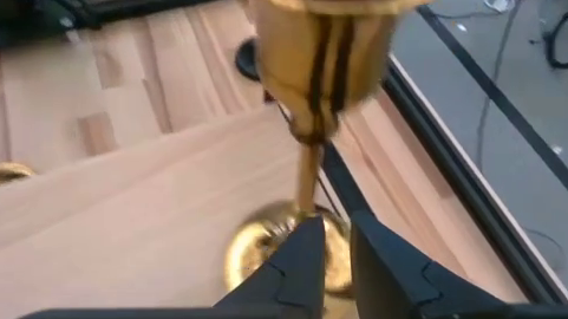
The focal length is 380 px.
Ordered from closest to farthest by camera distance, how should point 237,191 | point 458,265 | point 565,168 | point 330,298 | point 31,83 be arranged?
point 330,298, point 237,191, point 458,265, point 31,83, point 565,168

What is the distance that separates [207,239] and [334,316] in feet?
0.235

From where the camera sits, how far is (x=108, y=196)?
0.200m

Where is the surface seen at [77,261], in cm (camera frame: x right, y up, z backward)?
(-9.7, -4.8, -18.3)

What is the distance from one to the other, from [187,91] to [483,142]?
135.1cm

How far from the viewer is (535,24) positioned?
6.021ft

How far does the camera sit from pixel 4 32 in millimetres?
425

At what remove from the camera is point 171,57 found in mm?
450

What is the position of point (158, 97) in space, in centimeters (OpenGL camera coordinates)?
(-13.4, 6.7, -41.9)

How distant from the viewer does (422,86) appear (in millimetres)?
1575

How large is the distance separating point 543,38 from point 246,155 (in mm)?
2110

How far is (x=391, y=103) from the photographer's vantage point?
43.3 cm

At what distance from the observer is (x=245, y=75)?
0.439 meters

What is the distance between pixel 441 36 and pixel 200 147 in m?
1.812

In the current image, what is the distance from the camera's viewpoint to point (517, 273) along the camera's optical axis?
1.090 feet

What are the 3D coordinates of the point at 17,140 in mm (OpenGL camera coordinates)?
(-261, 19, -384)

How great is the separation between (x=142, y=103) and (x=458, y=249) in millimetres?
352

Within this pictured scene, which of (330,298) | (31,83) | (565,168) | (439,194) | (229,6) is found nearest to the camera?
(330,298)

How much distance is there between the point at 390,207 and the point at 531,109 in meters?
1.533

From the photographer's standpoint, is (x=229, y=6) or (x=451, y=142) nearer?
(x=451, y=142)

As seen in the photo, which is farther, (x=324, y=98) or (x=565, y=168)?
(x=565, y=168)

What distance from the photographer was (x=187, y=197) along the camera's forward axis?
202 mm

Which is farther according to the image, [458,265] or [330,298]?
[458,265]
